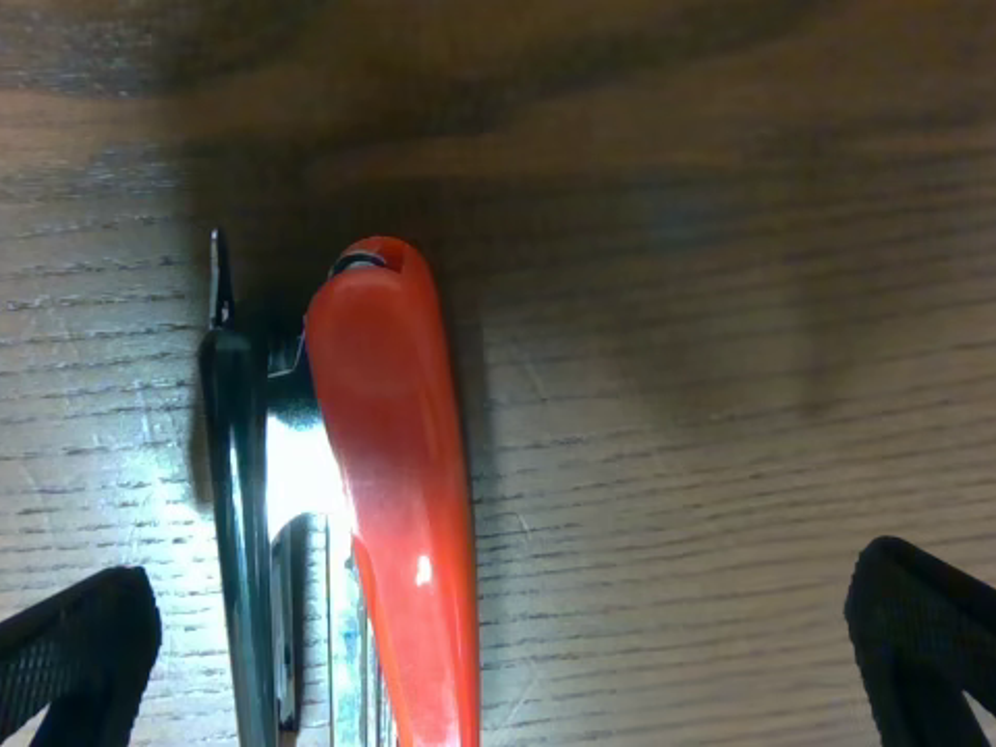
hmm, the red box cutter @ (339, 424)... left of my hand or right? Format: JSON
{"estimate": "left"}
quick one: wrist camera frame, up or down for the fingers to point at the red box cutter @ (339, 424)
Format: JSON
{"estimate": "up"}
